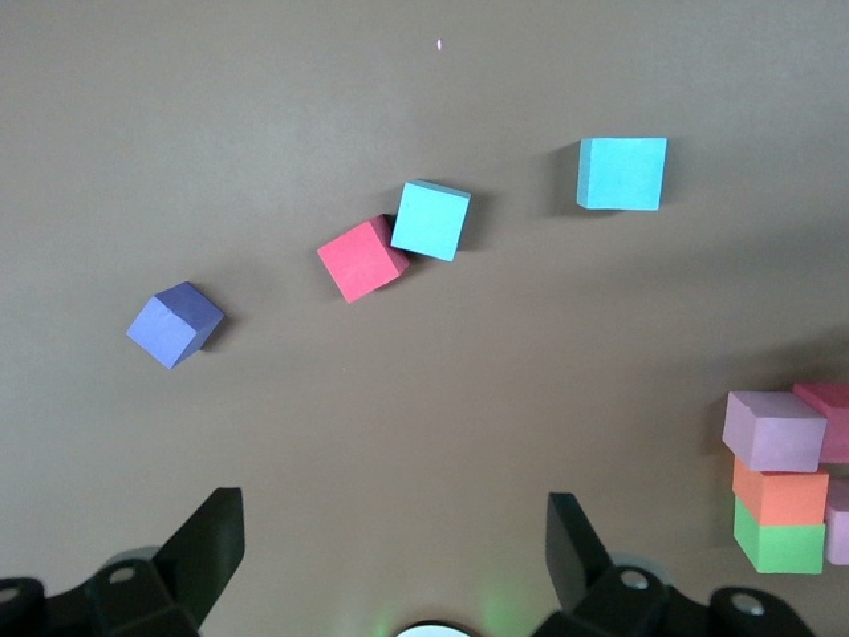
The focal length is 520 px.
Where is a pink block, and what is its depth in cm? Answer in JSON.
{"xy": [361, 259], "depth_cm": 48.6}
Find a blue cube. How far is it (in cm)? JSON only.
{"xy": [178, 319], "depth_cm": 52.9}
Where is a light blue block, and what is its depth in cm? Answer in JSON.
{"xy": [620, 171], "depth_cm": 43.6}
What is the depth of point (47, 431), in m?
0.67
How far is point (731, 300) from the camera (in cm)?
51.5
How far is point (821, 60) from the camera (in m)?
0.44
